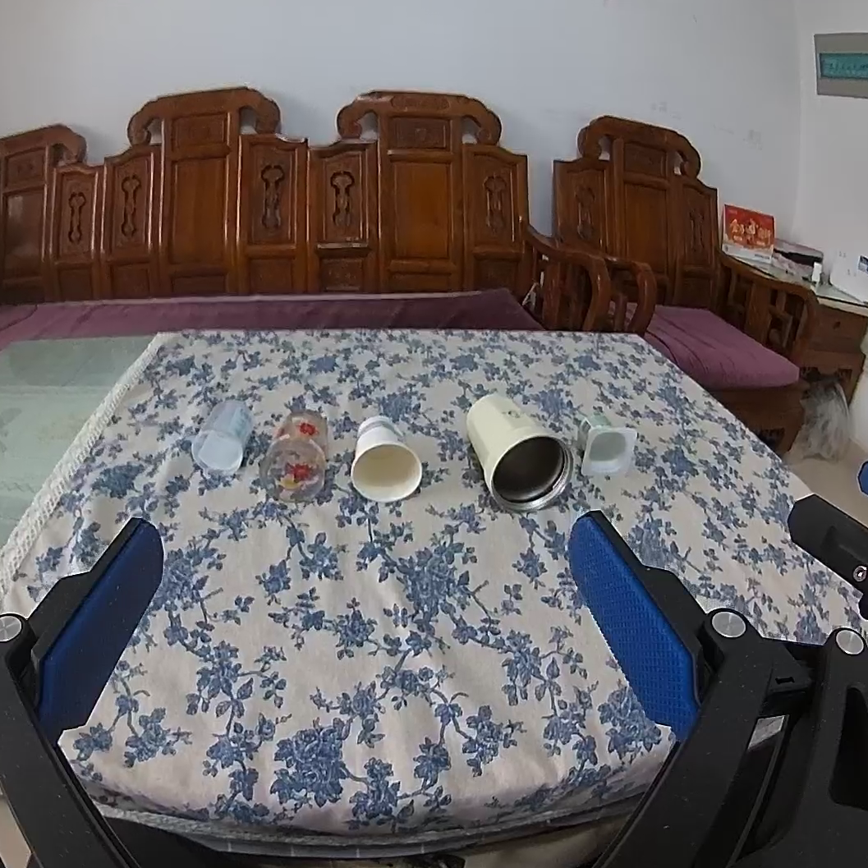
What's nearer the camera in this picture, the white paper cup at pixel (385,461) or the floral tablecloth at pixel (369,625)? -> The floral tablecloth
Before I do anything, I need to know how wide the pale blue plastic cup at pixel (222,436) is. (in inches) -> 2.2 in
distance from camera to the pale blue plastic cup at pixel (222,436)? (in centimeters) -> 53.3 cm
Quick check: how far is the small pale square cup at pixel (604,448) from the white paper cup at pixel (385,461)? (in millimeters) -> 261 mm
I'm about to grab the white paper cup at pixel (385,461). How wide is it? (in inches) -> 2.8 in
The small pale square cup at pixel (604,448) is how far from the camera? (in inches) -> 21.2 in
